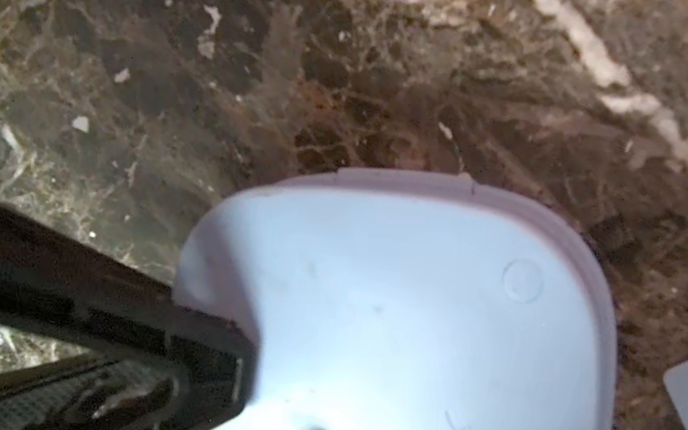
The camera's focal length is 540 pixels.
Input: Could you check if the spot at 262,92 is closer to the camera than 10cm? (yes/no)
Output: no
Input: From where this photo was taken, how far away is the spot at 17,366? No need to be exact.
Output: 20cm
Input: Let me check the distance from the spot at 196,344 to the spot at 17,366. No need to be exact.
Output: 13cm
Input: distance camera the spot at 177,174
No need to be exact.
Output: 17cm
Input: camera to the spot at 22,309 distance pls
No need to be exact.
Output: 8cm
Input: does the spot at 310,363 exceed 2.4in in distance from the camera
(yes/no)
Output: yes
